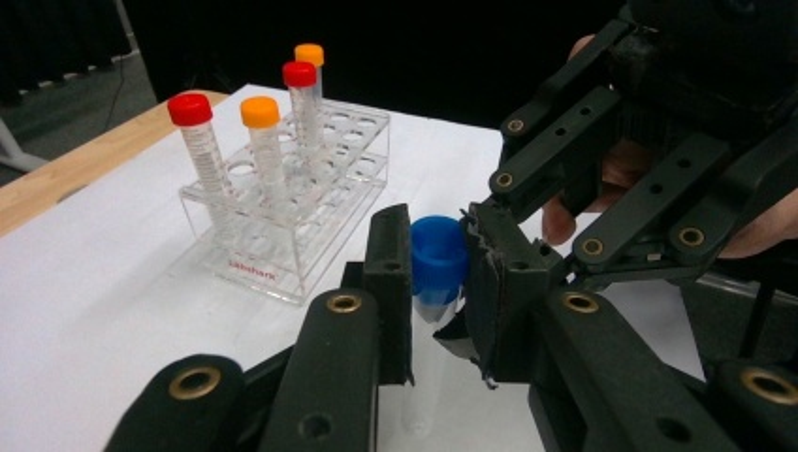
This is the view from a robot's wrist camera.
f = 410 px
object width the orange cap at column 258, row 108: 1.9 cm.
